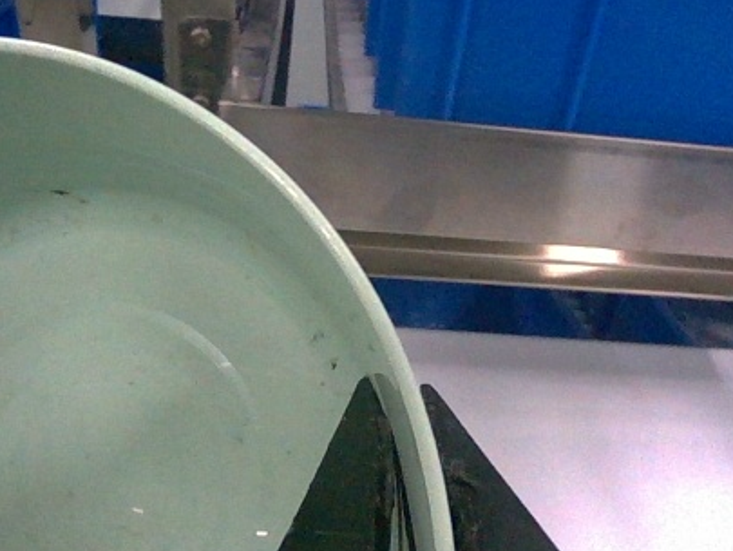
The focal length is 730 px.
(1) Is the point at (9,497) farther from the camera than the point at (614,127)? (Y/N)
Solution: N.
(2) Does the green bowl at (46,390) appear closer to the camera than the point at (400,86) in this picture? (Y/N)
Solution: Y.
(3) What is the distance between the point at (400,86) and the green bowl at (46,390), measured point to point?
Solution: 300 mm.
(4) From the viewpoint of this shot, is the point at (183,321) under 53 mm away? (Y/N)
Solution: N.
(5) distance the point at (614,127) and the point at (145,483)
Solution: 347 mm.
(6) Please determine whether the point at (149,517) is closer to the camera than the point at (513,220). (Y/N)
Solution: Y.
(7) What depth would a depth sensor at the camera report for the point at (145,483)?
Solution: 117 mm.
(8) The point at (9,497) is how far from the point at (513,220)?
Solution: 332 mm.
